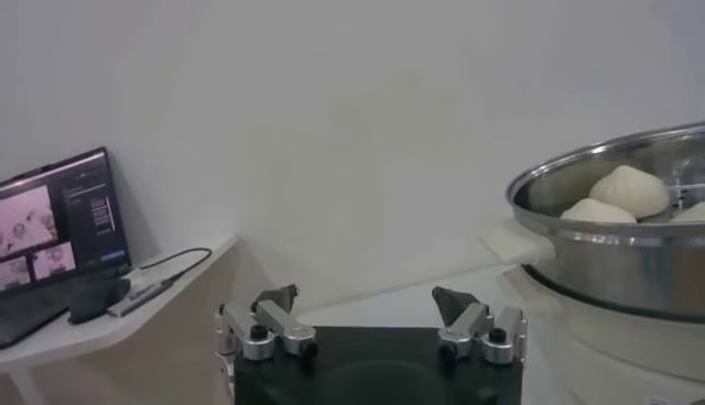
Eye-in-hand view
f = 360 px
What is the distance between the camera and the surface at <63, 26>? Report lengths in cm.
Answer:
70.9 centimeters
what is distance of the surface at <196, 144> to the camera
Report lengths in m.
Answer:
0.718 meters
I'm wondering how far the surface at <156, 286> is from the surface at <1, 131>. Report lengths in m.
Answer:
0.616 meters
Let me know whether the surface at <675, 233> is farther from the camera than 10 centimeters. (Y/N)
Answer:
Y
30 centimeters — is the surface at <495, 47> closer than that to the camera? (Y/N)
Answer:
N
